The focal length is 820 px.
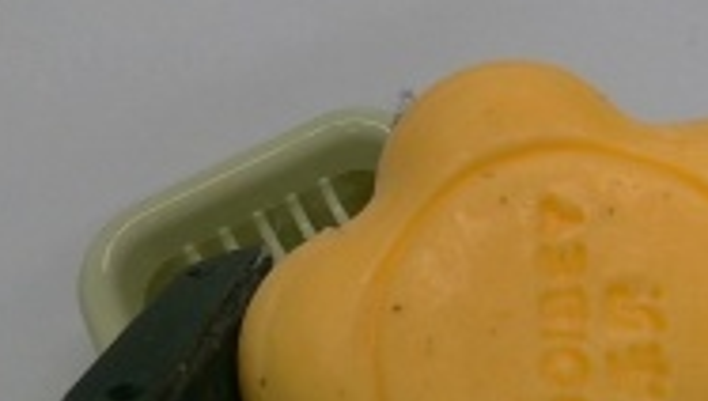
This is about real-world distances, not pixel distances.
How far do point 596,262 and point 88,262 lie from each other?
0.143 m

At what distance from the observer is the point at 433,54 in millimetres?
246

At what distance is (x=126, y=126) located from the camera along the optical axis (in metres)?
0.244

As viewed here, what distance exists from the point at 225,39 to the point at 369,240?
19.7cm

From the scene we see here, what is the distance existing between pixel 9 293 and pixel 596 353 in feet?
0.627

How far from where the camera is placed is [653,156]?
0.067m

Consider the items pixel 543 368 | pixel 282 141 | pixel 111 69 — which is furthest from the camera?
pixel 111 69

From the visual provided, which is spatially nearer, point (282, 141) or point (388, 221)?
point (388, 221)

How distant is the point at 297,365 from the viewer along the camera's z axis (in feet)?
0.219

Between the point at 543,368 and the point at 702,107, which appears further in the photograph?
the point at 702,107

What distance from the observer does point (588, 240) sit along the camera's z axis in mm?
64

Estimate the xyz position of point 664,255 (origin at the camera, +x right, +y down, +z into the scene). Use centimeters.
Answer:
(2.5, 0.4, 6.3)

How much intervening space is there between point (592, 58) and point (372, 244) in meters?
0.189

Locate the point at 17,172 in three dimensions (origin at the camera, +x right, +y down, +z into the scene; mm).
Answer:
(-92, -7, 239)

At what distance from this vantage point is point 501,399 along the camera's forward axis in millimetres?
61

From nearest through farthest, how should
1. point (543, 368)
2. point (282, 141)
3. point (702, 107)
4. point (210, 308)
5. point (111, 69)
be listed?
1. point (543, 368)
2. point (210, 308)
3. point (282, 141)
4. point (702, 107)
5. point (111, 69)

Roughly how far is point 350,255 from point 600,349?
2.2 centimetres

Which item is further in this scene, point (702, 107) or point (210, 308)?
point (702, 107)

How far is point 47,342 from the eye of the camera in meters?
0.212

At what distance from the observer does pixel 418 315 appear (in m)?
0.064

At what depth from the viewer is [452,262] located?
6.5 cm

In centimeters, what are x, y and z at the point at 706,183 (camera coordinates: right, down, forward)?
(2.9, -0.1, 6.6)

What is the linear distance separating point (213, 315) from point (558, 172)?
0.121 ft
